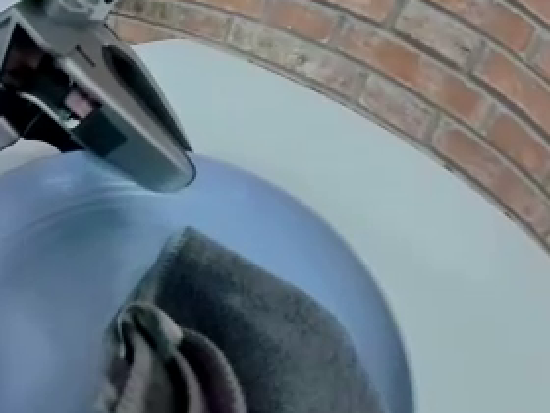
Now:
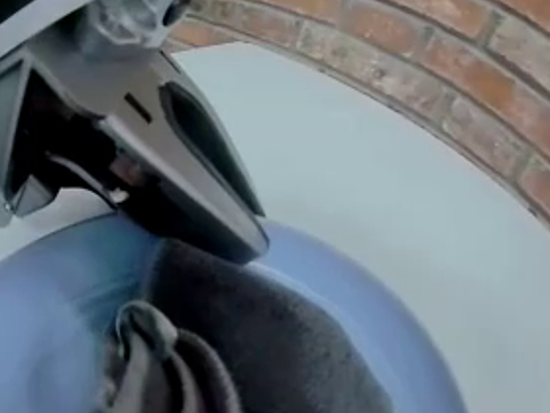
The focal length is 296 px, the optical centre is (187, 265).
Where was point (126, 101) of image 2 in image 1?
[76, 50]
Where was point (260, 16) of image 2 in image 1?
[195, 15]
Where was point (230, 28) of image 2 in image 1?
[168, 27]
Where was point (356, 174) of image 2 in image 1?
[277, 137]
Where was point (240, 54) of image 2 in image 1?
[178, 49]
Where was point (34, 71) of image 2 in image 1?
[18, 24]
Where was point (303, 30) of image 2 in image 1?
[233, 26]
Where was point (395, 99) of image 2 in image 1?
[316, 81]
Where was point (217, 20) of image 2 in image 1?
[156, 20]
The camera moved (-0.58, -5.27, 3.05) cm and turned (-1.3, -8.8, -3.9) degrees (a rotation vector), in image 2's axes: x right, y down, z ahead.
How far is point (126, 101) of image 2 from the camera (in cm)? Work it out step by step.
Same point in image 1: (76, 50)
Lens distortion: too large to triangulate
Estimated depth ≈ 9.0 cm
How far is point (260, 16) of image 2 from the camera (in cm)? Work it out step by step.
Same point in image 1: (195, 15)
Lens distortion: too large to triangulate
Estimated depth ≈ 40.1 cm
